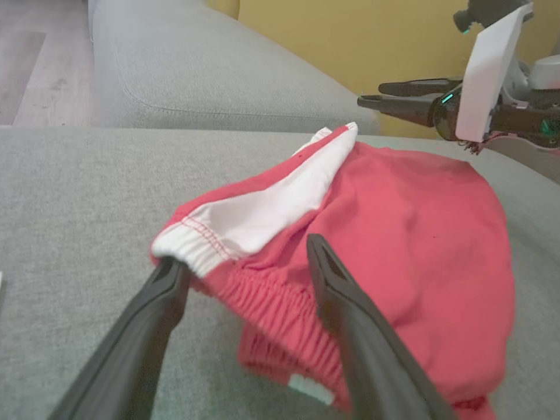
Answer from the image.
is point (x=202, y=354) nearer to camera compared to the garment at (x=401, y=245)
Yes.
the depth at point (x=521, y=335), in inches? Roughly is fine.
Approximately 7 inches.
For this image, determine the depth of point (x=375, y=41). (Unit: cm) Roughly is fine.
Approximately 72 centimeters.
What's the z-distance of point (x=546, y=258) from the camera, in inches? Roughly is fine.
Approximately 10 inches.
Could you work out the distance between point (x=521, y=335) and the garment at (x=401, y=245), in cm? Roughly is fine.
Approximately 10 centimeters.
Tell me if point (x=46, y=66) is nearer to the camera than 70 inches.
Yes.
